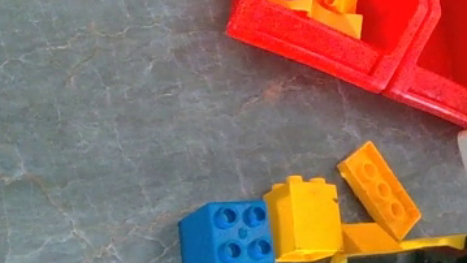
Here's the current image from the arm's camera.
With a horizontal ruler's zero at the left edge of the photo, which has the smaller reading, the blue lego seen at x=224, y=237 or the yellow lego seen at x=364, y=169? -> the blue lego
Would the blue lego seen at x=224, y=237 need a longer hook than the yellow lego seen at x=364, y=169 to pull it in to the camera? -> no
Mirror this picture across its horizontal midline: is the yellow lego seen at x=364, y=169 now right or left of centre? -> right
